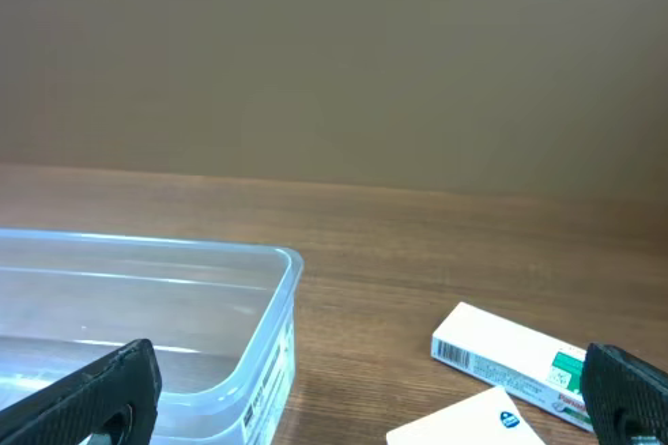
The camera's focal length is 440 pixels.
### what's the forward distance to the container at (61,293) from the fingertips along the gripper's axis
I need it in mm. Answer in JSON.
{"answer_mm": 198}

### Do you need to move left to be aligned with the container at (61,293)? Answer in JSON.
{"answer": true}

